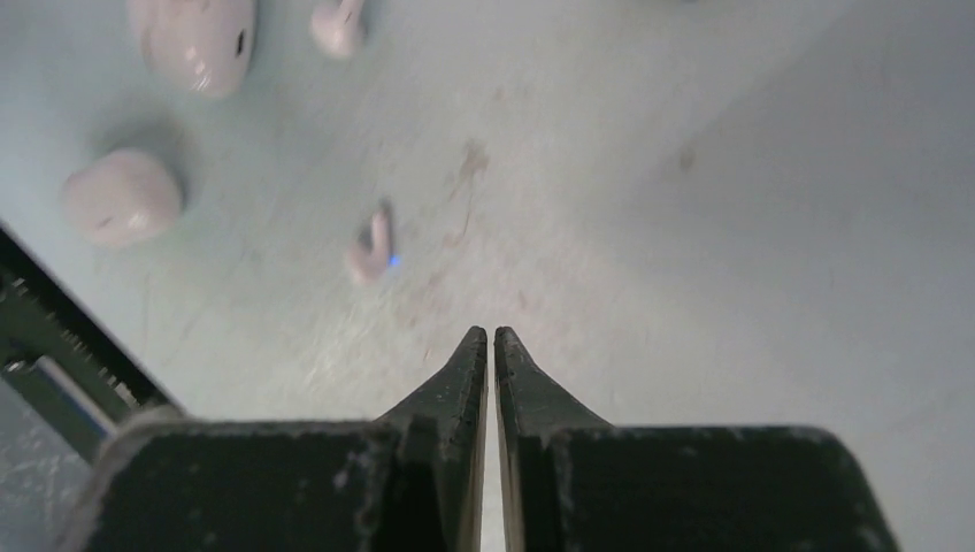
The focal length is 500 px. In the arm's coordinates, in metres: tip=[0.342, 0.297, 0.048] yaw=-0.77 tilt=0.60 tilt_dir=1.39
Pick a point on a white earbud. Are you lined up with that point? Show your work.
White earbud: pixel (336, 29)
Going straight down, the gripper lands at: (532, 281)
Offset right in the picture ≈ -0.064 m
Offset up in the picture ≈ 0.087 m
Picture right, in the arm's axes = (cos(yaw), sin(yaw)) = (cos(-0.77), sin(-0.77)) = (0.718, -0.696)
Picture up, in the arm's axes = (-sin(yaw), cos(yaw)) = (0.696, 0.718)
Move = offset right × picture right + offset up × picture up = -0.064 × (0.718, -0.696) + 0.087 × (0.696, 0.718) = (0.015, 0.107) m
New position = tip + move = (0.342, 0.297) + (0.015, 0.107) = (0.357, 0.404) m
Length of the move = √(0.015² + 0.107²) = 0.108 m
Lined up (within 0.02 m)? 0.108 ≥ 0.02, so no
